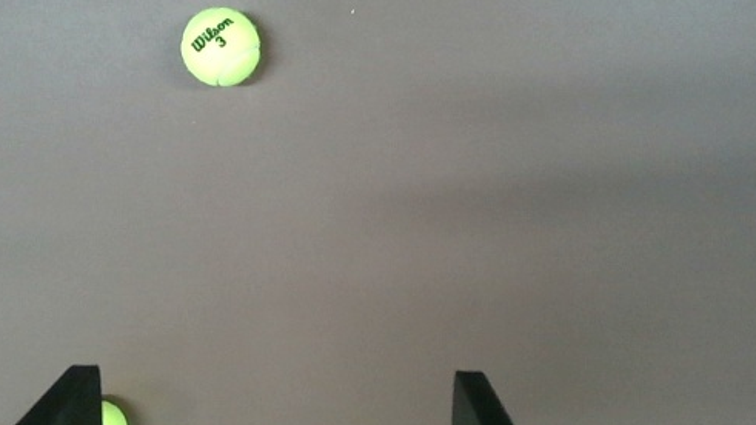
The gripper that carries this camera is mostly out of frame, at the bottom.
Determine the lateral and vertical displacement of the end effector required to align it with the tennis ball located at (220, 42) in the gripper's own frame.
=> Left by 7.0 cm; up by 14.6 cm
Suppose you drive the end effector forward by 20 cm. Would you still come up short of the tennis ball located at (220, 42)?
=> Yes
